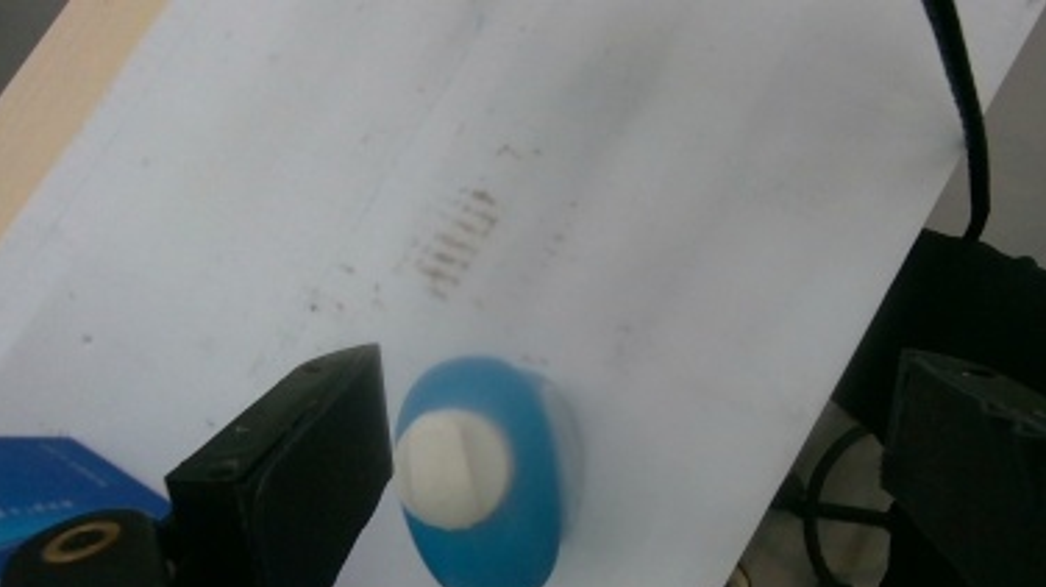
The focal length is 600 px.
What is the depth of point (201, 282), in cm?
37.9
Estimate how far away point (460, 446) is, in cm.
16.0
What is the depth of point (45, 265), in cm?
38.8
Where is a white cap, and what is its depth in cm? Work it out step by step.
Pixel: (452, 457)
Edge pixels: (453, 410), (453, 527)
Span in the image = 527 − 410 = 117 px
Actual span ≈ 3.2 cm
Depth = focal length × actual span ÷ span in the image = 600 × 3.2 ÷ 117 = 16.4 cm
